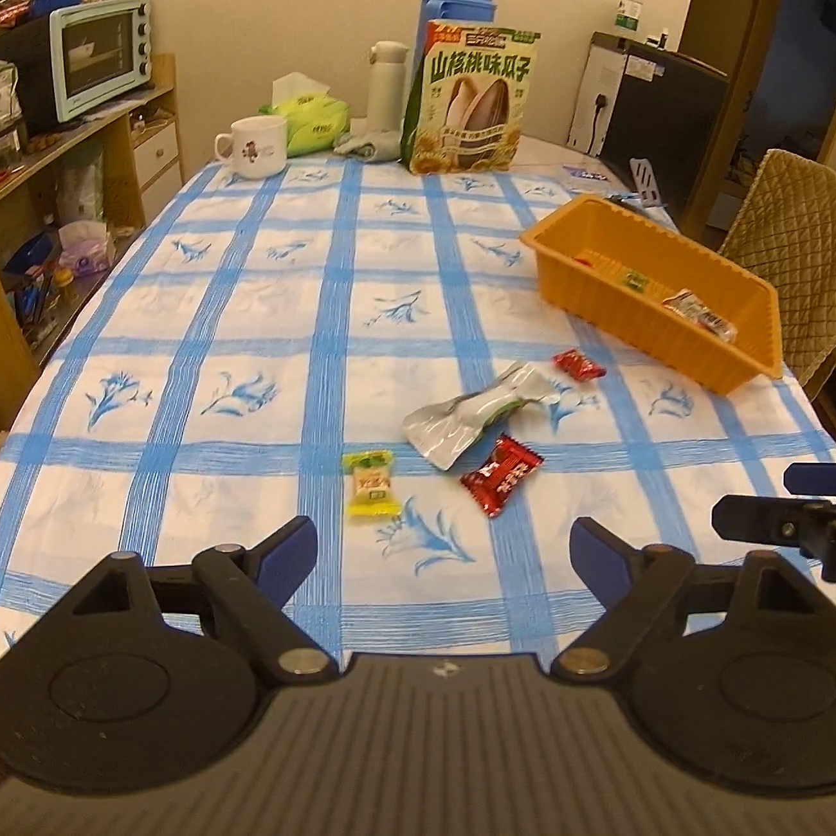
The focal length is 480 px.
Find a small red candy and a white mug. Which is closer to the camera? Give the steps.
Small red candy: pixel (579, 364), depth ≈ 39.0 cm
White mug: pixel (254, 146), depth ≈ 57.0 cm
Comparison: 39.0 < 57.0
Closer: small red candy
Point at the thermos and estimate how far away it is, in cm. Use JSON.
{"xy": [387, 84], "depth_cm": 73.3}
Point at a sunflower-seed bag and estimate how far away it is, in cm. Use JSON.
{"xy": [472, 96], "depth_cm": 60.4}
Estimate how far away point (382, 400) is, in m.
0.353
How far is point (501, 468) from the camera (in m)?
0.306
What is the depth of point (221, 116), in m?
1.163
